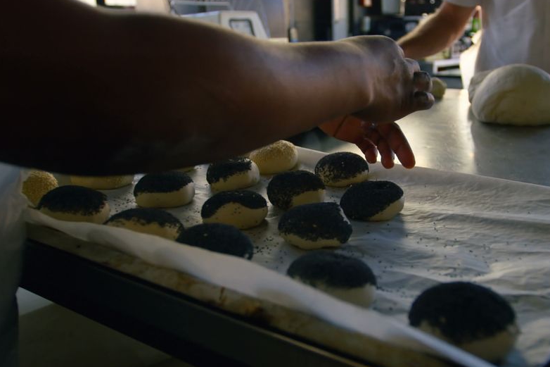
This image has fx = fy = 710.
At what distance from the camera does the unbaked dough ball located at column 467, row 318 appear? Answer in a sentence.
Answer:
It's 590 millimeters away.
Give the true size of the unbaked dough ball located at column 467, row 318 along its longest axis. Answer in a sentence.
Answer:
I make the unbaked dough ball located at column 467, row 318 about 91 millimeters.
